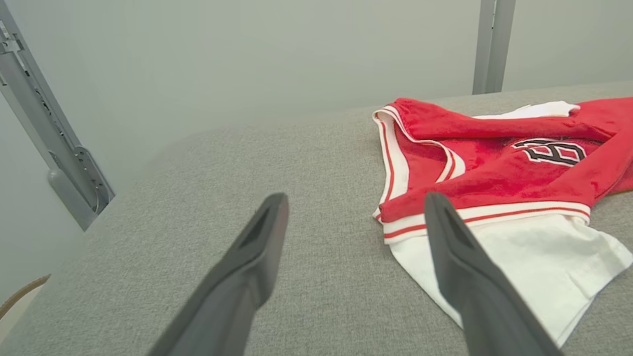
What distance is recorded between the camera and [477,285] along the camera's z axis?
0.071 m

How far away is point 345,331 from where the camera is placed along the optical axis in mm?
214

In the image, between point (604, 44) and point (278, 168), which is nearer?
point (278, 168)

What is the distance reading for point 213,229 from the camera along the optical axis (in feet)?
1.031

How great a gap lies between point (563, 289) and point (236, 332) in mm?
222

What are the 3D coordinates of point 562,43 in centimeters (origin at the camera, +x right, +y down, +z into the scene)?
(55.6, -30.5, 72.2)

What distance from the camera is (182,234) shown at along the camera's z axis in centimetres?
31.8

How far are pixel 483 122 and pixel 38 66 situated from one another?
0.907m

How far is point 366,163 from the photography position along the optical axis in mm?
356

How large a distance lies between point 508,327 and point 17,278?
0.810 metres

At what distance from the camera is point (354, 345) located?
206 mm

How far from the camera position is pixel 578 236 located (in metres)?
0.210

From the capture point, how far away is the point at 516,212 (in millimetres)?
242

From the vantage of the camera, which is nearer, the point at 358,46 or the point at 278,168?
the point at 278,168

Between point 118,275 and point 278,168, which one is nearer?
point 118,275

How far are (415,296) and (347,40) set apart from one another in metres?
0.636

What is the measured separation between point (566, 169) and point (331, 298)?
0.755 ft

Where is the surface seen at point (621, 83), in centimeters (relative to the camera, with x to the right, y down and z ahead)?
(45.1, -14.1, 46.1)

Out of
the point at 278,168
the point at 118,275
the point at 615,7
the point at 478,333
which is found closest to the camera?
the point at 478,333

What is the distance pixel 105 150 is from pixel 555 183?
0.962m

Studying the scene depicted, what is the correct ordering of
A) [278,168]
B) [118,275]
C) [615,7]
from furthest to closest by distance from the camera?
[615,7] > [278,168] > [118,275]

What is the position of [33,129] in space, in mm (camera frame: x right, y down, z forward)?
(-576, -100, 727)

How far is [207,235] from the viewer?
31.0 centimetres
